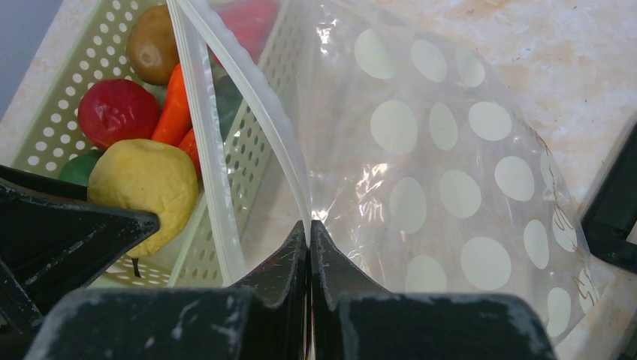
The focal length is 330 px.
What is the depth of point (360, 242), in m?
0.289
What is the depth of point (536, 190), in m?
0.262
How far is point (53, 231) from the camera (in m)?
0.165
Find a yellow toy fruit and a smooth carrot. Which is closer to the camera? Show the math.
Yellow toy fruit: pixel (142, 179), depth ~ 21.6 cm
Smooth carrot: pixel (176, 123), depth ~ 31.8 cm
Depths: 21.6 < 31.8
Closer to the camera: yellow toy fruit
